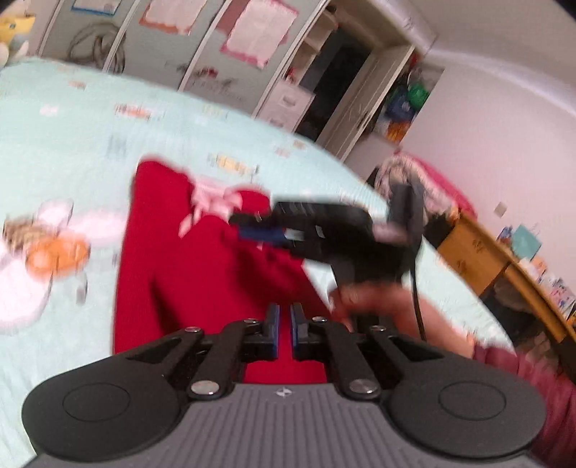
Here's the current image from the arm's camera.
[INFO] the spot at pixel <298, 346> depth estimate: 99 mm.
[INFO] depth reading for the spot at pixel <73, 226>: 216 mm.
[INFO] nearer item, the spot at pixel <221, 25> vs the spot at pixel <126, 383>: The spot at pixel <126, 383>.
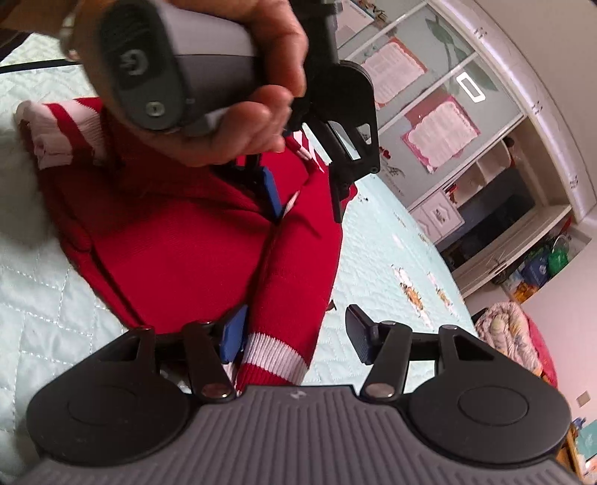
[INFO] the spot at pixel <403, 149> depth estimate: 2192 mm.
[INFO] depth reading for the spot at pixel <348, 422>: 48 mm.
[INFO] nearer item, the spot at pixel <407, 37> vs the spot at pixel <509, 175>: The spot at pixel <407, 37>.
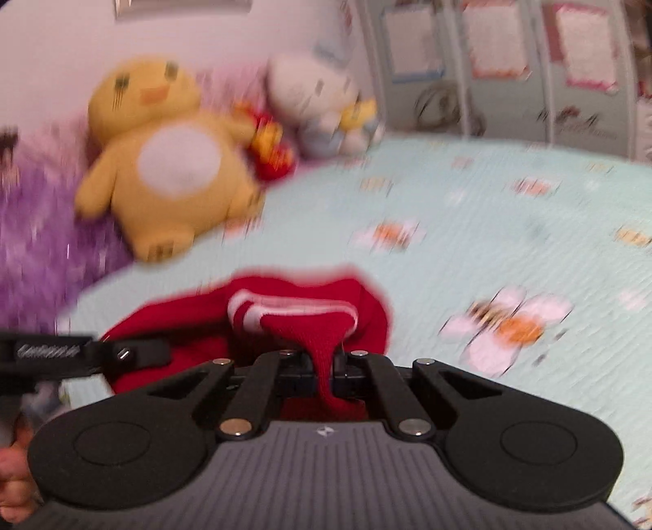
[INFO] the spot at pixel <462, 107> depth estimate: 1899 mm.
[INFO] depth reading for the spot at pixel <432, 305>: 408 mm.
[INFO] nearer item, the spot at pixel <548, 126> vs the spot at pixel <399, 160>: The spot at pixel <399, 160>.
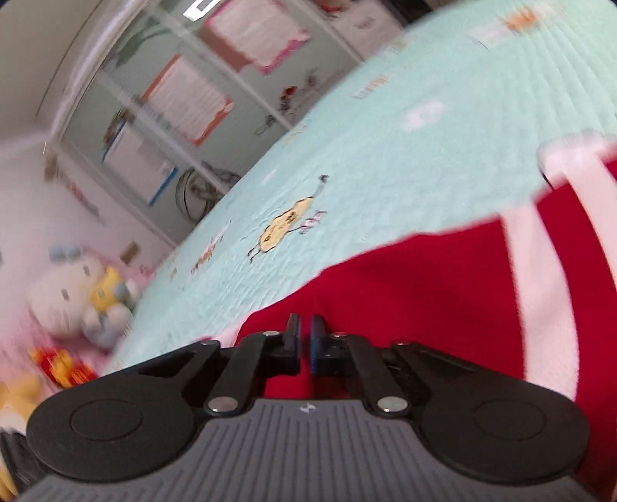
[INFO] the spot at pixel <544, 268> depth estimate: 95 mm.
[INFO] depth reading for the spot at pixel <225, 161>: 1969 mm.
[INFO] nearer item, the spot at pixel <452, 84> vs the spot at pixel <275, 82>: The spot at pixel <452, 84>.
